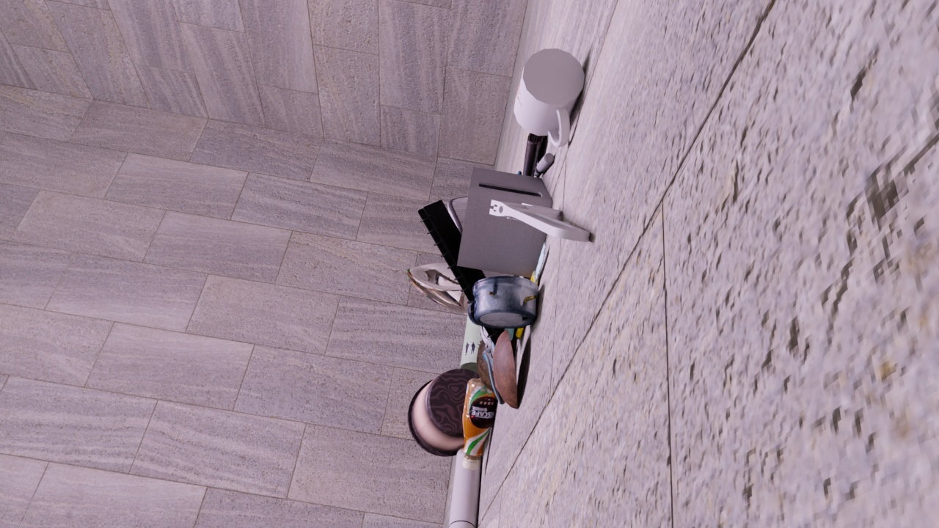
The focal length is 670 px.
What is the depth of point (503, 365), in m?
1.113
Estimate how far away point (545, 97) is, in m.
0.807
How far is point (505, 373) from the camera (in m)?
0.925
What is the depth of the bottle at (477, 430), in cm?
126.8
